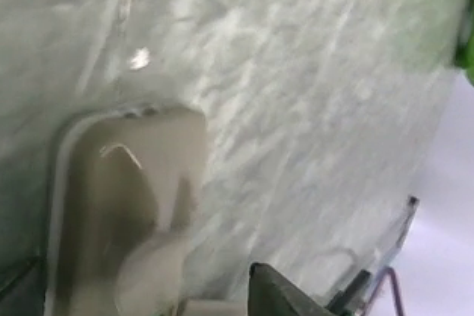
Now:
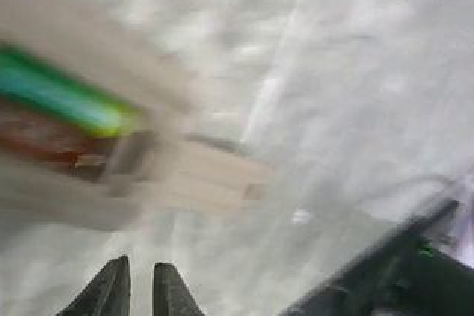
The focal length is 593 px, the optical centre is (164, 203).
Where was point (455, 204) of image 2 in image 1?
[367, 274]
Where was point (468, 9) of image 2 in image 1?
[376, 139]
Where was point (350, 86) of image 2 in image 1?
[296, 222]
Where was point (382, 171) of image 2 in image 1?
[315, 269]
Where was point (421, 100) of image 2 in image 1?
[343, 211]
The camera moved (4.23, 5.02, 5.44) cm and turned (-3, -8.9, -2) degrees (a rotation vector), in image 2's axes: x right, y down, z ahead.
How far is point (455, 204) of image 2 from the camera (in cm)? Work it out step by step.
Match in image 1: (367, 274)
Lens distortion: small
With the camera's turn undone = (367, 274) rotated by (3, 8.9, 2) degrees = (473, 256)
Parallax in y = 256 - 204 = 52 px
Pixels from centre = 256 - 203 = 53 px
Depth = (focal length · move down - pixels from centre · move ahead) / parallax = (593 · 5.02 - 53 · 5.44) / 52 = (2976.86 - 288.32) / 52 = 2688.54 / 52 = 51.7 cm
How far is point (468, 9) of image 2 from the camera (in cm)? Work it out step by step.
Match in image 1: (376, 139)
Lens distortion: small
With the camera's turn undone = (376, 139) rotated by (3, 8.9, 2) degrees = (492, 111)
Parallax in y = 111 - 9 = 102 px
Pixels from centre = 111 - 203 = -92 px
Depth = (focal length · move down - pixels from centre · move ahead) / parallax = (593 · 5.02 - (-92) · 5.44) / 102 = (2976.86 - (-500.48)) / 102 = 3477.34 / 102 = 34.1 cm
